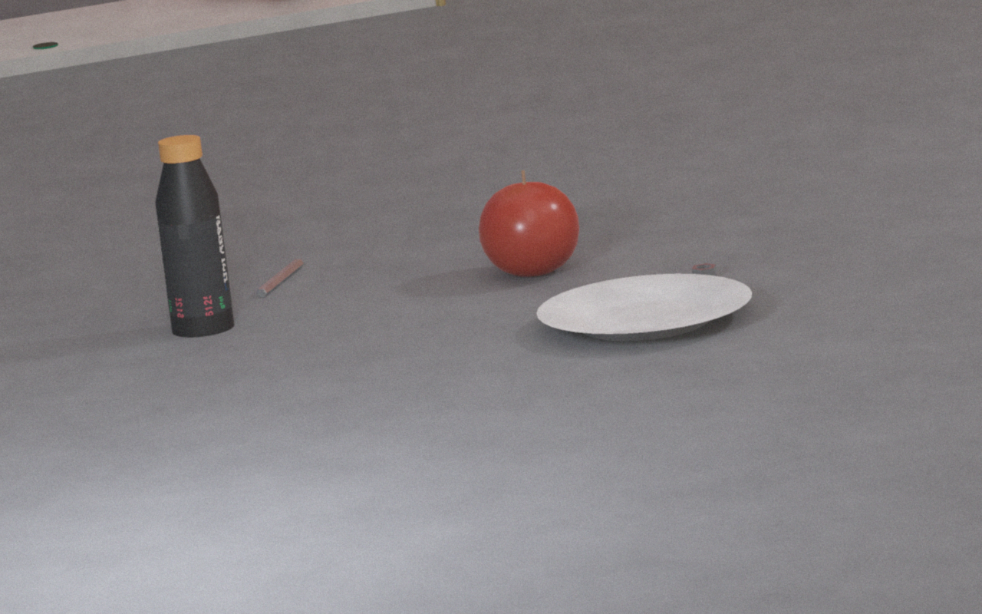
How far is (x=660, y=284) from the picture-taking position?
9.253 feet

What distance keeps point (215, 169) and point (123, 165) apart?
9.8 centimetres

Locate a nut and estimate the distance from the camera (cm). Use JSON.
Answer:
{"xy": [704, 269], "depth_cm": 285.8}

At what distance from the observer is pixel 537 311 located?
109.13 inches

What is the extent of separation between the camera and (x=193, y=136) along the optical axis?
2850mm

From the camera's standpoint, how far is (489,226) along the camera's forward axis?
289.9 cm

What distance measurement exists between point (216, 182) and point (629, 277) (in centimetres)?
59.9

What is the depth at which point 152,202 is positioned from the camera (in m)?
3.285

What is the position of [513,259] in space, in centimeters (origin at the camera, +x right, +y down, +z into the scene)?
(1.6, -3.4, 289.5)

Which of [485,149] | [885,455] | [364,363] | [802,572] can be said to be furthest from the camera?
[485,149]

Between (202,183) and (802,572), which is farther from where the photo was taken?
(202,183)

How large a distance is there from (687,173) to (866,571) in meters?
0.996

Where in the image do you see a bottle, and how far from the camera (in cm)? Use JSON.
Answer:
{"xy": [192, 242], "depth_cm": 283.8}

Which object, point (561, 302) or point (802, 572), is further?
point (561, 302)

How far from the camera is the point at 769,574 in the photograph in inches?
87.95

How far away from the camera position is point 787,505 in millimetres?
2349

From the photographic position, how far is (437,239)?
3063 millimetres

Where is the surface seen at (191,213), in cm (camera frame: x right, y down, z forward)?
(-21.2, -6.6, 283.3)

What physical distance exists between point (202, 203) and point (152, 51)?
43.22 inches
